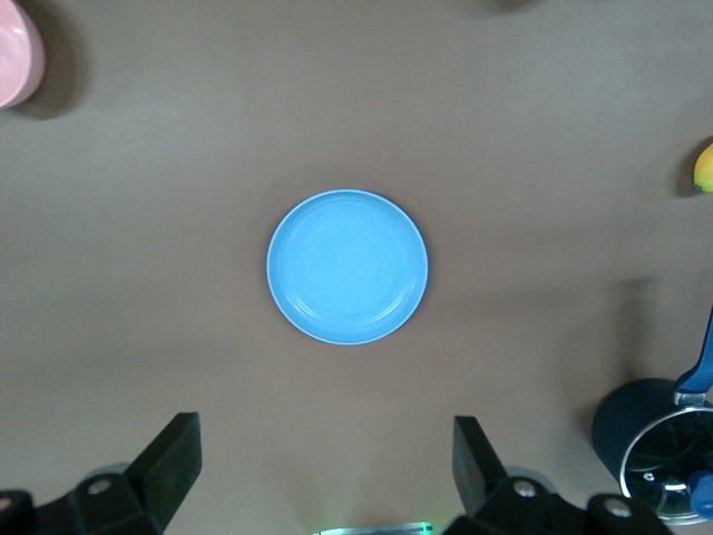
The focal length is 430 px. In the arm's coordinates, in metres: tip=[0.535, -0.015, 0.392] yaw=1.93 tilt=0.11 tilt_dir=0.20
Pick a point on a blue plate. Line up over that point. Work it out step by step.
Blue plate: at (347, 265)
Going straight down, the gripper lands at: (352, 246)
Offset right in the image ≈ -0.008 m
Offset up in the image ≈ -0.025 m
Image right, in the arm's axes = (cos(yaw), sin(yaw)) = (cos(1.93), sin(1.93)) = (-0.352, 0.936)
Image up, in the arm's axes = (-sin(yaw), cos(yaw)) = (-0.936, -0.352)
Move = offset right * image right + offset up * image up = -0.008 * (-0.352, 0.936) + (-0.025) * (-0.936, -0.352) = (0.026, 0.001) m
Target = tip + move = (0.535, -0.015) + (0.026, 0.001) = (0.561, -0.014) m
Distance to move = sqrt(0.026^2 + 0.001^2) = 0.026 m
Already lined up (within 0.02 m)? 0.026 >= 0.02, so no
